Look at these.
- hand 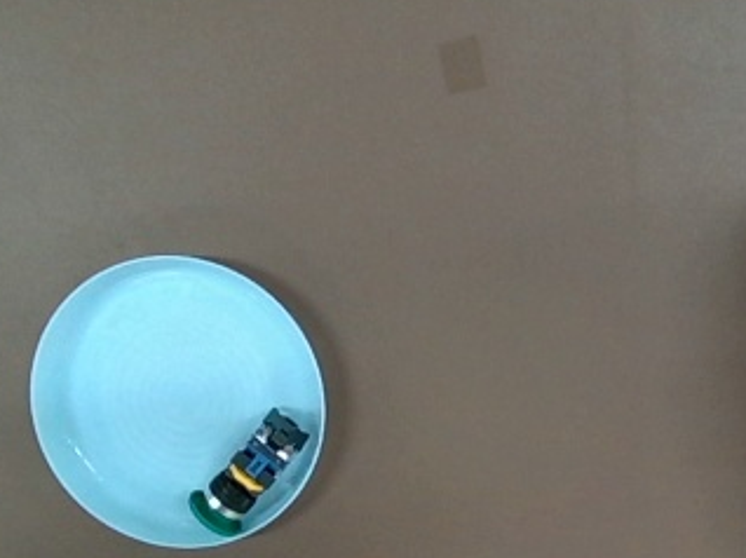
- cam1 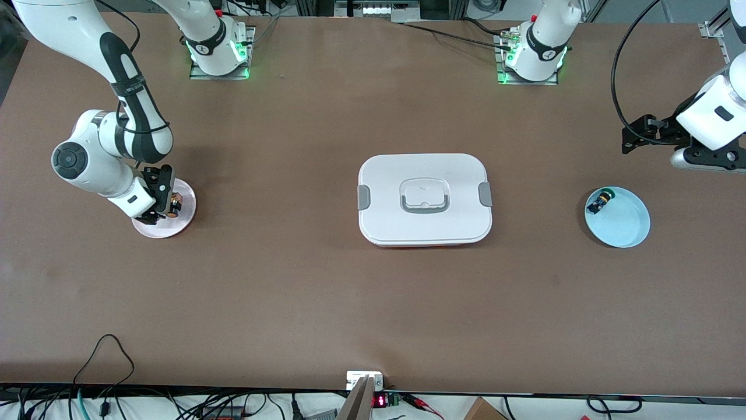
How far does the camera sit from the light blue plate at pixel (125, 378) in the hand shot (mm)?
578 mm.
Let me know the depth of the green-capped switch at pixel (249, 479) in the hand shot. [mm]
546 mm.
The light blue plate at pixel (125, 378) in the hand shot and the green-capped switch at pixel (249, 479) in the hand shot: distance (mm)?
111 mm.
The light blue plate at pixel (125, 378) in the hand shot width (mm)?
187 mm.
